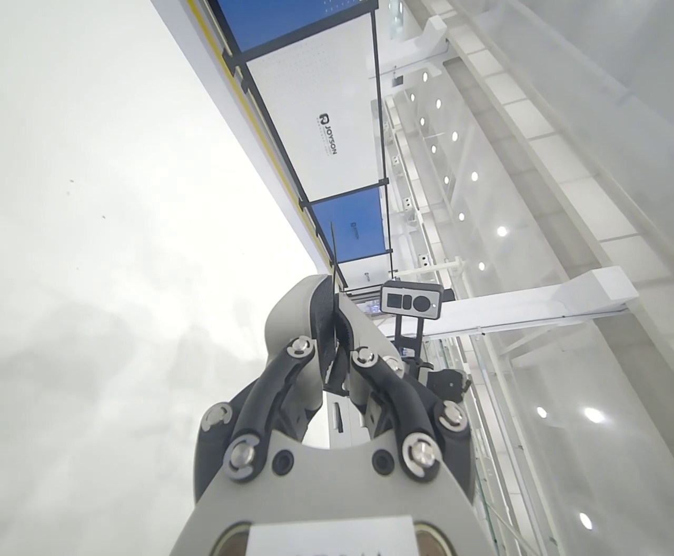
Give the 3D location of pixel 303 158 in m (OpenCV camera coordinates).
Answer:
(-0.264, -1.234, 2.201)

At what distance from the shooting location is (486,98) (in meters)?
4.23

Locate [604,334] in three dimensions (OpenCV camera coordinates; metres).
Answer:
(3.184, 0.488, 2.677)

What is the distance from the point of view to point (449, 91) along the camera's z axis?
491.5 cm

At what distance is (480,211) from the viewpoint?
465.4 centimetres

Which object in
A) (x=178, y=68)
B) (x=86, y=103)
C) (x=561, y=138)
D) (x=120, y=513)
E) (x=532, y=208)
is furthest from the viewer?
(x=532, y=208)

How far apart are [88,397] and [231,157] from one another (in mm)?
395

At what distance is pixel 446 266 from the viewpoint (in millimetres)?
5349

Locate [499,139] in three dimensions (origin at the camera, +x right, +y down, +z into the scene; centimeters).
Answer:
(298.3, -271.8, 417.3)

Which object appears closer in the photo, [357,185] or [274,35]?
[274,35]

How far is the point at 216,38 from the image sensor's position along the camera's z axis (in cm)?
150.4

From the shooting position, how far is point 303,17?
1.48 metres

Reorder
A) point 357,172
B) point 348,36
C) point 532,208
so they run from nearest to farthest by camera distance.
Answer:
point 348,36 < point 357,172 < point 532,208

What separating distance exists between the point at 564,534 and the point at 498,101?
663.8 cm

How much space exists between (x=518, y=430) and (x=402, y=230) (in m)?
4.38

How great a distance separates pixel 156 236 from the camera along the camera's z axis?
24.2 centimetres

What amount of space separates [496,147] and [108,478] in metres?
5.76

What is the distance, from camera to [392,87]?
5.49 metres

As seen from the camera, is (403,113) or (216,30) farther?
(403,113)

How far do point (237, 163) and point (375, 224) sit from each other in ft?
9.29

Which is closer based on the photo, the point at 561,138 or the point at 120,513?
the point at 120,513

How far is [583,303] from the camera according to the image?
2.56 metres

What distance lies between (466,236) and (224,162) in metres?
5.86
